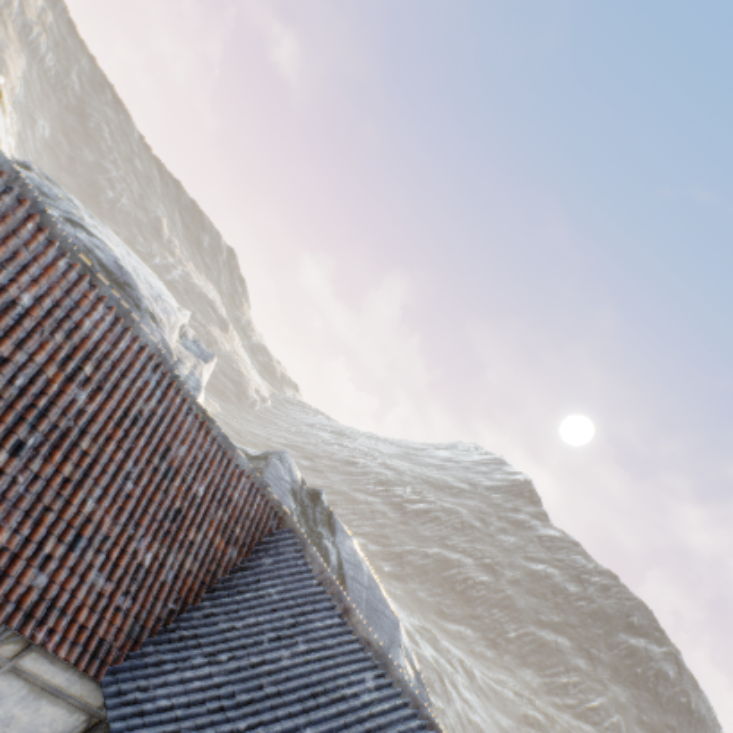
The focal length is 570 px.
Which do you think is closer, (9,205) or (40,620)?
(40,620)

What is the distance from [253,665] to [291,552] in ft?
8.91

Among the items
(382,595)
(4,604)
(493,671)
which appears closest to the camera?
(4,604)

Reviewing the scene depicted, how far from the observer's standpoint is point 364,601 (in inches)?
975

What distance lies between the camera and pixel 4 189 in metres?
6.93

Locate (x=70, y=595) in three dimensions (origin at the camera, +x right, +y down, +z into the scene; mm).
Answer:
(-3705, 2884, 6579)

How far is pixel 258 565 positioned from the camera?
31.5 feet

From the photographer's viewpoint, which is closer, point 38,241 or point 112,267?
point 38,241

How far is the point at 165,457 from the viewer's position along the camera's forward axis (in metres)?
8.46

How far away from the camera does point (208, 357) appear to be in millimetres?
28139

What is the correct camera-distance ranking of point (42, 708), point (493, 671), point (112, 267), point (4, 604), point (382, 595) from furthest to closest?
1. point (493, 671)
2. point (382, 595)
3. point (112, 267)
4. point (42, 708)
5. point (4, 604)

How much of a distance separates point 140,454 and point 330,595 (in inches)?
155

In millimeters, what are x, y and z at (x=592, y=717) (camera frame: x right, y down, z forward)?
(30211, 47637, 74890)

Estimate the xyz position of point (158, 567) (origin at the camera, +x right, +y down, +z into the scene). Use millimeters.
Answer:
(-3099, 3007, 7978)

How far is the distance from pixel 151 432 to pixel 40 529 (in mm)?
2286

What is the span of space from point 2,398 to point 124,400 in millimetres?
1792

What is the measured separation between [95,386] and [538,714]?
7616 centimetres

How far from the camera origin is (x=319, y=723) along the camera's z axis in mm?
6918

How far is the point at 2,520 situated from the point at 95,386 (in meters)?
2.18

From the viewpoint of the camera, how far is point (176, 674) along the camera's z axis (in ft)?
23.3

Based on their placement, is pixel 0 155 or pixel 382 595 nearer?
pixel 0 155

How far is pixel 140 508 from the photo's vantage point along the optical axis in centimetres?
781

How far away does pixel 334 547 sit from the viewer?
2580 centimetres
